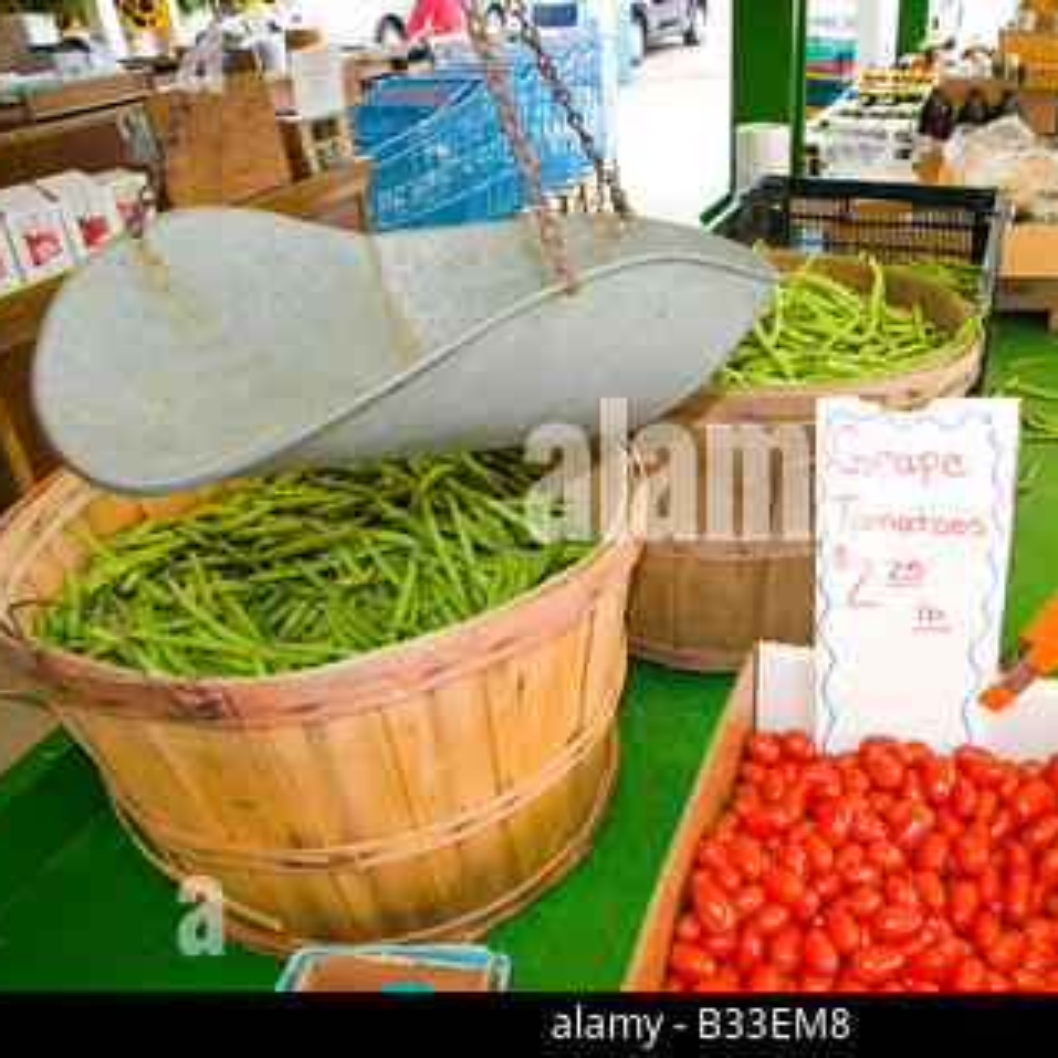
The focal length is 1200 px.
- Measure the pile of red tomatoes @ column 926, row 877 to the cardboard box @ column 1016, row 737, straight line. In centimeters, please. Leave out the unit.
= 15
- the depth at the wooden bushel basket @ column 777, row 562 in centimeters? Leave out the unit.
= 100
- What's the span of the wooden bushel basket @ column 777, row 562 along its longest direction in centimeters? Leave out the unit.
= 39
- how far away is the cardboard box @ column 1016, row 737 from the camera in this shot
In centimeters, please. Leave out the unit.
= 88
